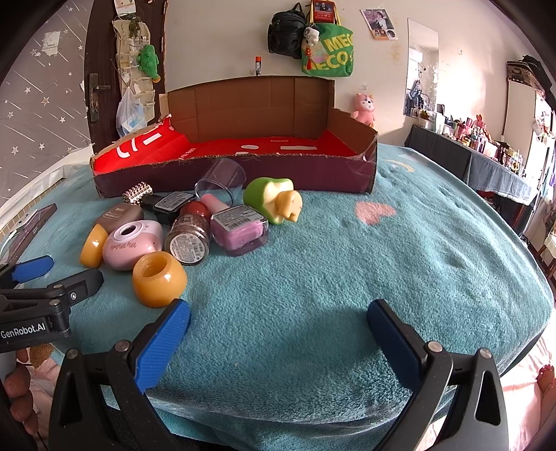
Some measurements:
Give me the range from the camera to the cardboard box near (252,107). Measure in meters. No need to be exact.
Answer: 0.38 m.
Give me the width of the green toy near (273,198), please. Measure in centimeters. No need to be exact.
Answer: 5 cm.
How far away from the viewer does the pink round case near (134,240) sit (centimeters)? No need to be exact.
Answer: 12 cm.
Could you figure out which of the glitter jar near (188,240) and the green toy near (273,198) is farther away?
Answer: The green toy.
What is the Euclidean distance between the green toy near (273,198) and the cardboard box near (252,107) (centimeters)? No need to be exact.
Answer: 33 cm.
